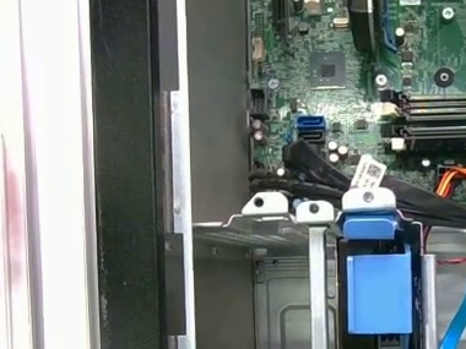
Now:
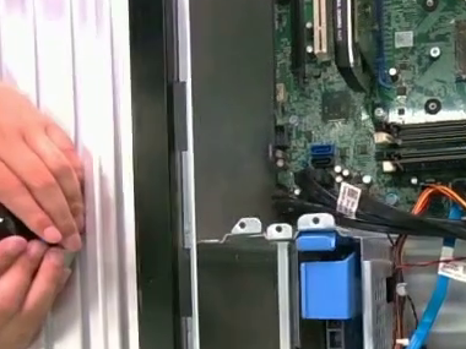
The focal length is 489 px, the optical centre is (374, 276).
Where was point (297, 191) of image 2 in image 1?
[280, 171]
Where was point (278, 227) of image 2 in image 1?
[313, 205]
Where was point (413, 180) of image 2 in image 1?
[425, 162]
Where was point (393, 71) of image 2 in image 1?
[400, 32]
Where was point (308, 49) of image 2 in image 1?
out of view
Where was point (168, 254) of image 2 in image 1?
[152, 241]
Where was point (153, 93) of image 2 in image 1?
out of view
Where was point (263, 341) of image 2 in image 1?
out of view
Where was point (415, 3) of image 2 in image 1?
out of view
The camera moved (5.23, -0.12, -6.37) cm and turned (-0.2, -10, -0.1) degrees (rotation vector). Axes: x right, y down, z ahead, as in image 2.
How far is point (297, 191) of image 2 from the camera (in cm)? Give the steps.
In image 1: (280, 171)
Lens distortion: small
With the camera's turn undone = (280, 171) rotated by (0.2, 10, 0.1) degrees = (367, 171)
Parallax in x = 367 − 297 = 70 px
Pixels from centre = 367 − 374 = -7 px
Depth = (focal length × move right − pixels from centre × move ahead) ÷ parallax = (489 × 5.23 − (-7) × (-6.37)) ÷ 70 = (2557.47 − 44.59) ÷ 70 = 2512.88 ÷ 70 = 35.9 cm
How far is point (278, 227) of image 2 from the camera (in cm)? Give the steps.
In image 1: (313, 205)
Lens distortion: small
With the camera's turn undone = (313, 205) rotated by (0.2, 10, 0.1) degrees = (399, 204)
Parallax in x = 399 − 278 = 121 px
Pixels from centre = 399 − 374 = 25 px
Depth = (focal length × move right − pixels from centre × move ahead) ÷ parallax = (489 × 5.23 − 25 × (-6.37)) ÷ 121 = (2557.47 − (-159.25)) ÷ 121 = 2716.72 ÷ 121 = 22.5 cm
